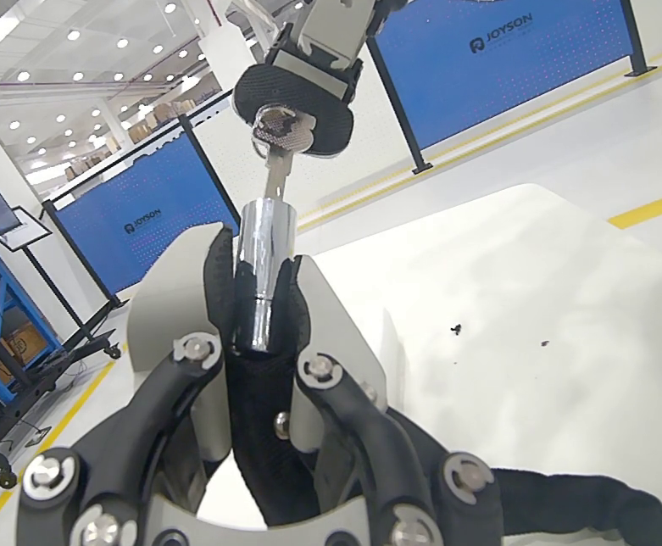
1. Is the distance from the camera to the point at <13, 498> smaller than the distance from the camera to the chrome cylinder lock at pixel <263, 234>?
No
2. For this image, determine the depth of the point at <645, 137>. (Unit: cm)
195.8 centimetres
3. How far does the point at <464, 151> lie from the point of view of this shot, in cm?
293.6 centimetres
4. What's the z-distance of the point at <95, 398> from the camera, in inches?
82.4 inches
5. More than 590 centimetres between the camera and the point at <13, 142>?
No
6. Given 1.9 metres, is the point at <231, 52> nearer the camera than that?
No
